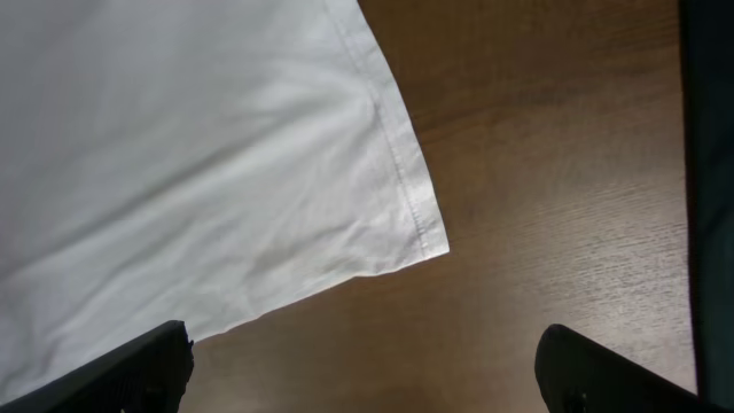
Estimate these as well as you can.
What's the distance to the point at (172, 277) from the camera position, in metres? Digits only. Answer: 0.312
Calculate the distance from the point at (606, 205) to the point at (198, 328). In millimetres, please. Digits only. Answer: 336
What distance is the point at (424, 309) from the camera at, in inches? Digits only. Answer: 11.5
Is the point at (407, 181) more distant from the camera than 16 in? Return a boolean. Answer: false
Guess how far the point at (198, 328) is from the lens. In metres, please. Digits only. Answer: 0.321
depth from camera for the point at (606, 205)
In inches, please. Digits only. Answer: 10.1
